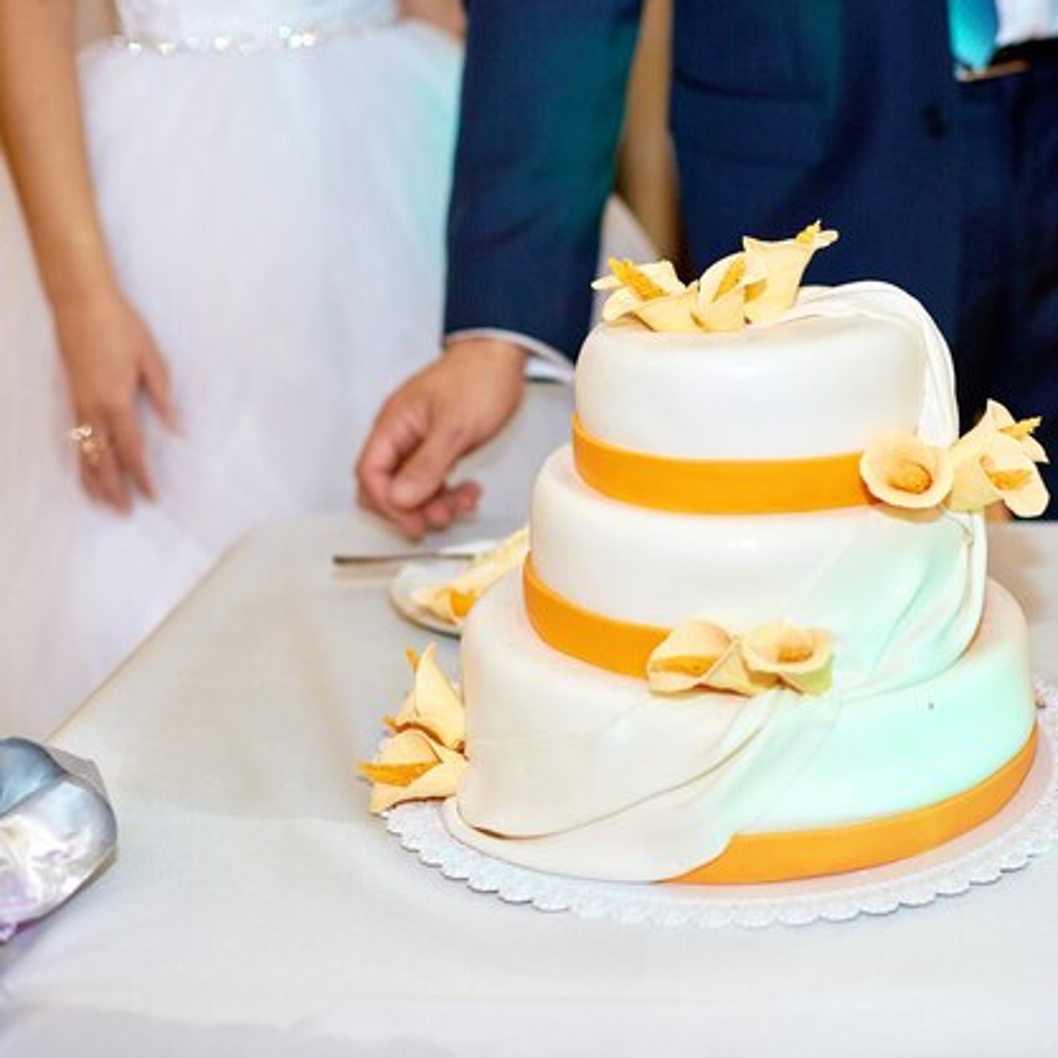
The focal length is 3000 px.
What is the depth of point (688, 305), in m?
1.586
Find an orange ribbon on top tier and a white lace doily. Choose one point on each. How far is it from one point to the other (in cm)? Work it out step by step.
Orange ribbon on top tier: at (719, 480), depth ≈ 153.3 cm
White lace doily: at (813, 896), depth ≈ 151.6 cm
Gap across the image ≈ 21.6 cm
Depth gap = 153.3 − 151.6 = 1.7 cm
Straight-line distance = √(gap across the image² + depth gap²) = √(21.6² + 1.7²) = 21.7 cm
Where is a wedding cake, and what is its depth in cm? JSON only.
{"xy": [742, 602], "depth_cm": 152.5}
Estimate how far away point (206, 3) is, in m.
2.683
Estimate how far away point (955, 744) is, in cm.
156.0
